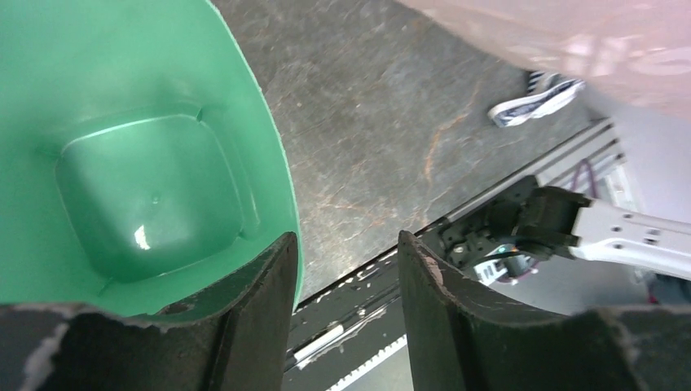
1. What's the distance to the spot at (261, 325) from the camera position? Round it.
about 9 cm
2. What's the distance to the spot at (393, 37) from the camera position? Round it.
about 49 cm
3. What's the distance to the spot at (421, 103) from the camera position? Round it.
about 50 cm
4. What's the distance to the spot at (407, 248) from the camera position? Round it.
about 13 cm
